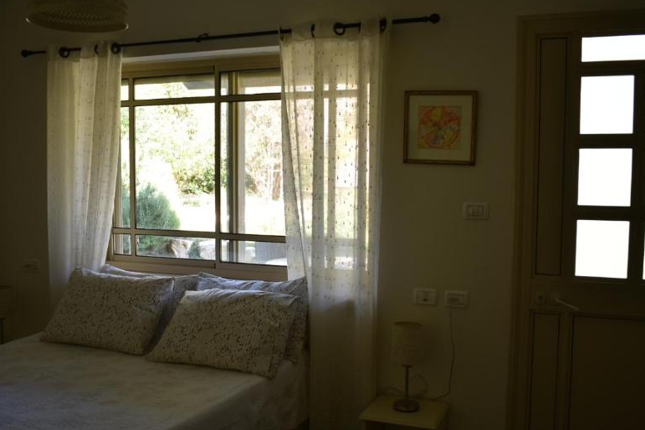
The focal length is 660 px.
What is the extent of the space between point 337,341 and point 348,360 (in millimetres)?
113

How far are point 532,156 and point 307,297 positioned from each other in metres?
1.30

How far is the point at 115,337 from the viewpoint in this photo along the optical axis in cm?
332

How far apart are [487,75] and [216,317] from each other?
5.72 ft

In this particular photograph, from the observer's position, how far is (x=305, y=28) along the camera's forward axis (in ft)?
11.1

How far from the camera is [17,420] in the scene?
240 centimetres

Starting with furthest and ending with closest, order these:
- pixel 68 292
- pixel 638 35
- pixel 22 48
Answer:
pixel 22 48
pixel 68 292
pixel 638 35

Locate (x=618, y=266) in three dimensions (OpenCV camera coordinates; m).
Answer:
(1.35, 0.23, 2.99)

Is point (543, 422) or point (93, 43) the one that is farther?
point (93, 43)

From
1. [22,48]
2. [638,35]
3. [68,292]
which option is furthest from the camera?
[22,48]

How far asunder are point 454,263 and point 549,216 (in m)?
0.50

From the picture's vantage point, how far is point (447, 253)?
3.27m

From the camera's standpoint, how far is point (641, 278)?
2.96 m

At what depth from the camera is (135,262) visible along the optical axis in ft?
13.7

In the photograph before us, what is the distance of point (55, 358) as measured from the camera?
3216 millimetres

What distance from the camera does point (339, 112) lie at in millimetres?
3305

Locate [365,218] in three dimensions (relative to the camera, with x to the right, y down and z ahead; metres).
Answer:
(0.21, 0.02, 3.27)

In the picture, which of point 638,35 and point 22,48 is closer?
point 638,35

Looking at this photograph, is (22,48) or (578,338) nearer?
(578,338)

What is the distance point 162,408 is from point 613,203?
7.04 feet

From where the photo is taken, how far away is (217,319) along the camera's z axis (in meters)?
3.14

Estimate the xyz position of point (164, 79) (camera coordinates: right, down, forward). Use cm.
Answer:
(-97, -83, 405)

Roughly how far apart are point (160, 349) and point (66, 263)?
50.0 inches
